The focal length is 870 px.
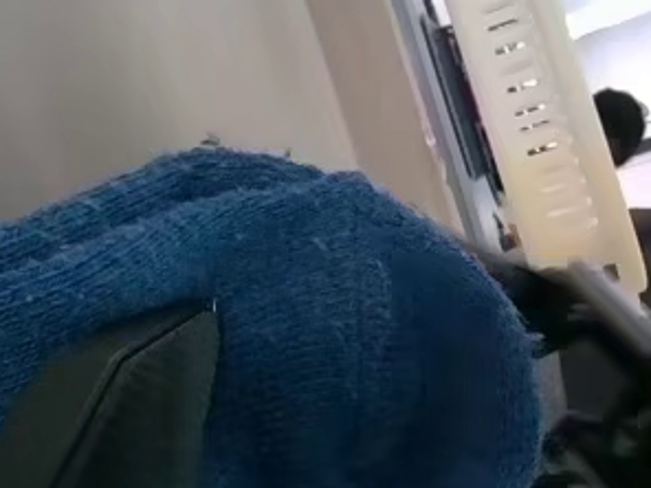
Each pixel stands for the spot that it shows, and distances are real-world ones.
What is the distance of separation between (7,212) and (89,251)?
0.113 feet

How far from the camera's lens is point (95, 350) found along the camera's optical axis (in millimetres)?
86

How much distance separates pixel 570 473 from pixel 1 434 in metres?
0.127

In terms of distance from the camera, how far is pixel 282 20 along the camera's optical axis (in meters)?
0.304

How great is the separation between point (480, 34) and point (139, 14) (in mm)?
222

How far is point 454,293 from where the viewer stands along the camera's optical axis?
114mm

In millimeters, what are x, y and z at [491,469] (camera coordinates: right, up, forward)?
(23, -31, 116)

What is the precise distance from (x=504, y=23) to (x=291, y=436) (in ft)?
0.976

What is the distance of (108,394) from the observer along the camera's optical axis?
78mm

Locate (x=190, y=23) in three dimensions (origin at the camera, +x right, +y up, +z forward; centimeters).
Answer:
(-3.1, 5.3, 21.1)

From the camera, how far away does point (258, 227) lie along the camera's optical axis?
10.5 centimetres

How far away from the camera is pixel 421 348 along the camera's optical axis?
115mm

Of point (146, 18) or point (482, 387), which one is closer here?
point (482, 387)

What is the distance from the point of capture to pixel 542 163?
37.6 centimetres

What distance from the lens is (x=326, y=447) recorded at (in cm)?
11.1

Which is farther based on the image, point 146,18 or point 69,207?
point 146,18

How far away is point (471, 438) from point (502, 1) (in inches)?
11.38

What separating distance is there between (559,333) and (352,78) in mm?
236

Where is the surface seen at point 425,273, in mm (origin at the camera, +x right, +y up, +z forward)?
(13, -4, 114)

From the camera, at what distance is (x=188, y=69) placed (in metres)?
0.202
